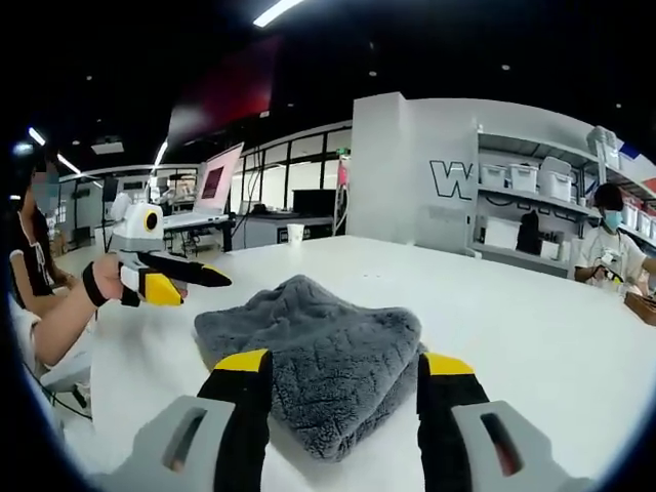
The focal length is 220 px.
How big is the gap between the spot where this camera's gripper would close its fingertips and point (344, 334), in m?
0.055

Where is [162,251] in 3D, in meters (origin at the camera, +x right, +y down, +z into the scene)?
(-0.272, -0.006, 0.250)

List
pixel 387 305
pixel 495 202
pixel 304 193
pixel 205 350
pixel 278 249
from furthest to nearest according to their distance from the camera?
1. pixel 304 193
2. pixel 495 202
3. pixel 278 249
4. pixel 387 305
5. pixel 205 350

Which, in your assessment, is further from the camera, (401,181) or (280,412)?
(401,181)

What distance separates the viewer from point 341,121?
3.417 meters

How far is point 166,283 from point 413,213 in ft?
8.507

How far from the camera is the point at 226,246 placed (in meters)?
0.782

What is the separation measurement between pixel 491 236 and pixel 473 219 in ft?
0.855

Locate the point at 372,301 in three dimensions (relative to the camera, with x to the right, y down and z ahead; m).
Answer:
(0.063, 0.089, 0.404)

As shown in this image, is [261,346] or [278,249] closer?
[261,346]

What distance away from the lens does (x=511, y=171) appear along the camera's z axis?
4.558 ft

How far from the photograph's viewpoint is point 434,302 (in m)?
0.401

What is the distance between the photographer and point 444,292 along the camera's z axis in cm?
45.7

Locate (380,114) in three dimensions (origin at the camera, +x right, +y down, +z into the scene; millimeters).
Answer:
(552, -1887, 2414)

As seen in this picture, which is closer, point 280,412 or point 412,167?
point 280,412

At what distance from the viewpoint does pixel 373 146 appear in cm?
255.2

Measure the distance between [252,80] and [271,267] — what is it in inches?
23.58

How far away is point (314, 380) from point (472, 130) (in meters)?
2.908

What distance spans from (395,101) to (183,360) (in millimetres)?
3128

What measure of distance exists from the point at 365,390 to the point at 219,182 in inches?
29.81

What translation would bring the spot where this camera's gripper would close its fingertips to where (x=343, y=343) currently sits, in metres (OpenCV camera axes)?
(-0.008, 0.016, 0.035)

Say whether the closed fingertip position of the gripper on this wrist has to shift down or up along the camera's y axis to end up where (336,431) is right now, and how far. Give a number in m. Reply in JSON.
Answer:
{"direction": "down", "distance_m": 0.044}

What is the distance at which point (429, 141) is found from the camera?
2.251 m

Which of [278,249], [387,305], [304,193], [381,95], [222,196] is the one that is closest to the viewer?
[387,305]

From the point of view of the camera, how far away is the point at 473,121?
1.899m

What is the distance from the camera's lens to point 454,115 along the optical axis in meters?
2.006

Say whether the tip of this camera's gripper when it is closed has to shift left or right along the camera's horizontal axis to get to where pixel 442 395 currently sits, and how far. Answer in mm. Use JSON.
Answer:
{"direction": "right", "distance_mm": 26}
